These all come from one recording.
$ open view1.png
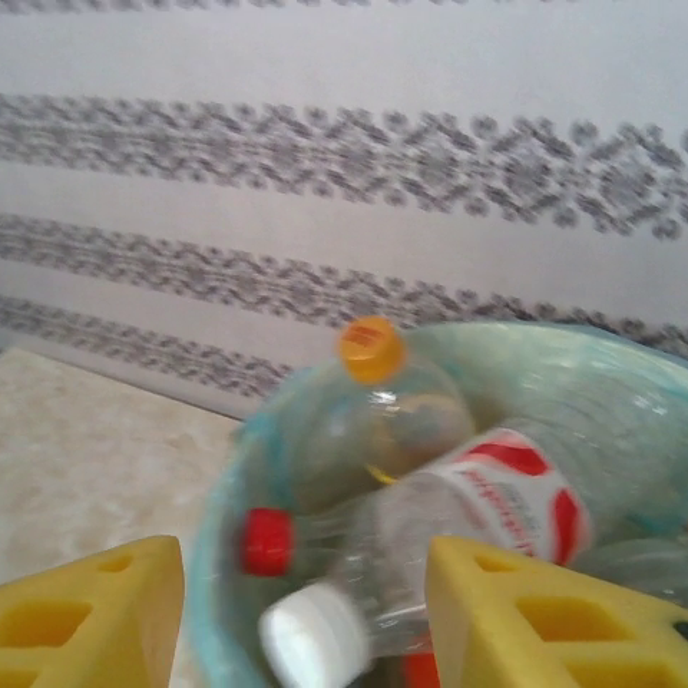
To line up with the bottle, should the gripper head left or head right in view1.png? Right
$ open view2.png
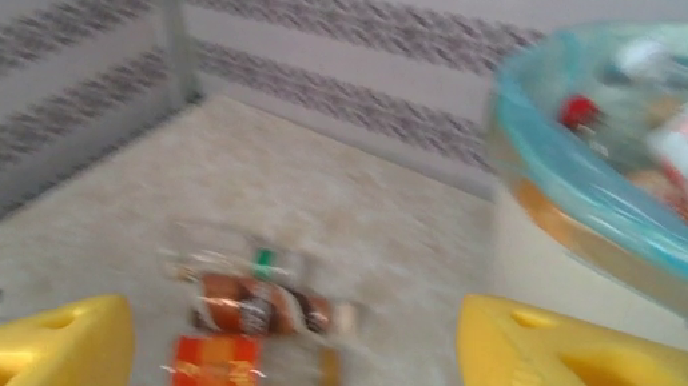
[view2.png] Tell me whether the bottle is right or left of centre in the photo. Left
